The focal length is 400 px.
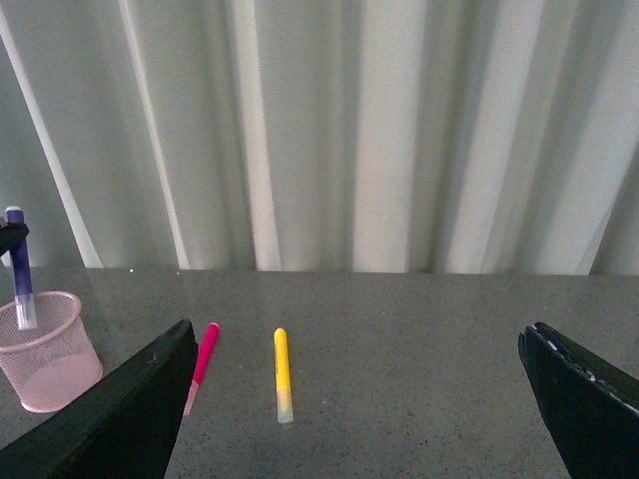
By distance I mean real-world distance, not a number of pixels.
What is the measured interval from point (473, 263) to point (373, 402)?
1.045ft

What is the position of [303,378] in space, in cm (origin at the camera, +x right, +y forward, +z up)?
(-1.9, 45.4, -15.4)

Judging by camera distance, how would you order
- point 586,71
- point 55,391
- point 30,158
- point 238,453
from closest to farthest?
point 238,453 → point 55,391 → point 586,71 → point 30,158

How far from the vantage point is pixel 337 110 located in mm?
561

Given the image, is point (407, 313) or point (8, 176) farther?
point (8, 176)

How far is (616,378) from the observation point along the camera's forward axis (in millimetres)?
75

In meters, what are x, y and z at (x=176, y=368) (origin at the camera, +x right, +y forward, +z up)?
(-0.032, 0.088, -0.028)

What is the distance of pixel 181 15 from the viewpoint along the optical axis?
0.504m

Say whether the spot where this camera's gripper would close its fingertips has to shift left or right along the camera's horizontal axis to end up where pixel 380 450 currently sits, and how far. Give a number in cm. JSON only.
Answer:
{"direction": "right", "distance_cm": 5.0}

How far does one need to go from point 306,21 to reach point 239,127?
0.168m

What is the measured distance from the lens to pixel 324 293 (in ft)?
1.979

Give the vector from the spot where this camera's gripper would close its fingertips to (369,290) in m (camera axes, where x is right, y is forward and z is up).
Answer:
(0.068, 0.507, -0.049)

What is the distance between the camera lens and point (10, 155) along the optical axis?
1.971 ft

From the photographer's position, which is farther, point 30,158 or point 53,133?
point 30,158

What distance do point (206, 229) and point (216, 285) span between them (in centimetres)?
9.8

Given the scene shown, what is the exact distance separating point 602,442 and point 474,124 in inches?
21.25

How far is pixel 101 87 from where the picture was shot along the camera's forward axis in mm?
560

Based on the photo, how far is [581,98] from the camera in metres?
0.528

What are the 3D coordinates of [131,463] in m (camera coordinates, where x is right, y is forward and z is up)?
(-0.035, 0.074, -0.041)

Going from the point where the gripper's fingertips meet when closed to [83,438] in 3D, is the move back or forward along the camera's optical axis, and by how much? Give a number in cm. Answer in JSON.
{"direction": "back", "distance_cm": 3.8}

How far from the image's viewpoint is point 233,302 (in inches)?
23.07

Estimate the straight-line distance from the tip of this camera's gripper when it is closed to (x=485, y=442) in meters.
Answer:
0.361

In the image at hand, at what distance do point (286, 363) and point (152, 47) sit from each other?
42.7 centimetres

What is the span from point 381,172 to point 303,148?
11.9 centimetres

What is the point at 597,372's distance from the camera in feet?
0.250

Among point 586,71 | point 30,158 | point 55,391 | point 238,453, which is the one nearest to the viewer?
point 238,453

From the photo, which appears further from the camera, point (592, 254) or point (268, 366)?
point (592, 254)
